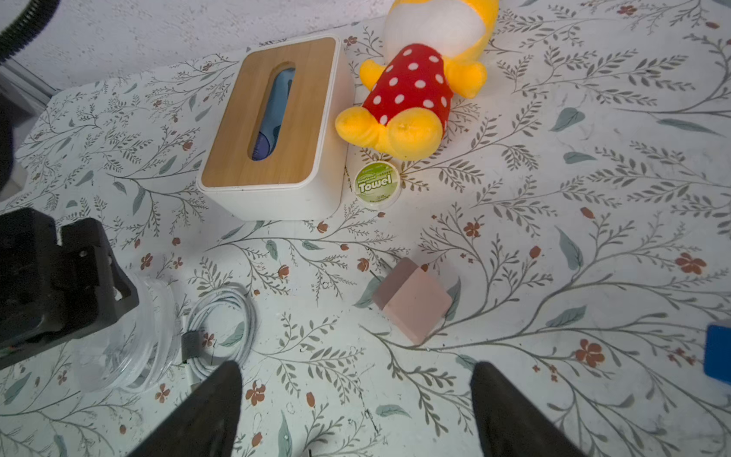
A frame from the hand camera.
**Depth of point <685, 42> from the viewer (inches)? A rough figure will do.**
11 in

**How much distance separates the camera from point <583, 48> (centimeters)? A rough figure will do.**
29 cm

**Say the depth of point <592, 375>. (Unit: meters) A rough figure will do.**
0.20 m

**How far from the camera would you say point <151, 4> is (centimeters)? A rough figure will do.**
42 cm

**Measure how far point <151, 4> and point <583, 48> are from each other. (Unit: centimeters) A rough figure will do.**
59 cm

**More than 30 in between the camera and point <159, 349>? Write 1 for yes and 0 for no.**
0

